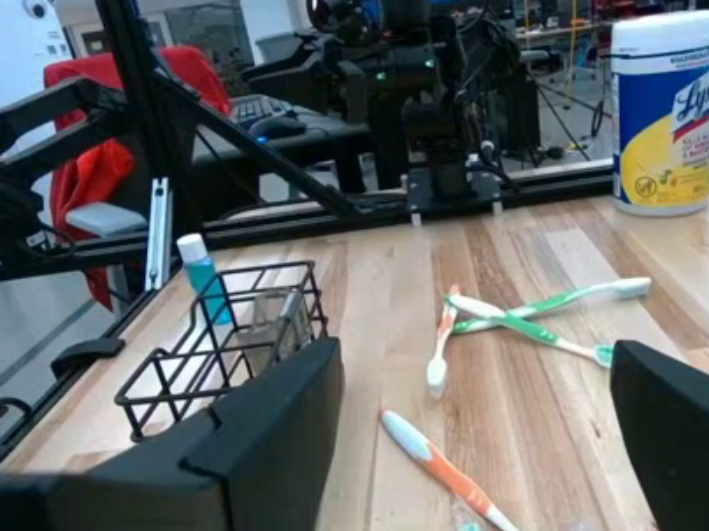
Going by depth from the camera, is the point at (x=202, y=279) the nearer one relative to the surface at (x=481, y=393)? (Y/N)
N
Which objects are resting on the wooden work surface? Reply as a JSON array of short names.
["toothbrushes", "black wire basket", "small bottle of blue liquid", "Lysol wipes canister"]
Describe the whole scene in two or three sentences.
Several orange or green toothbrushes lie on a wood-grain table, with a black wire basket holding a small bottle to the left and a Lysol canister at the upper right. Dark gripper fingers reach in from the lower edges of the view. Behind the table are a black frame, robotic equipment, a chair with red fabric over it and a cluttered workspace.
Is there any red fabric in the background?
Yes, red fabric is draped over a chair behind the table.
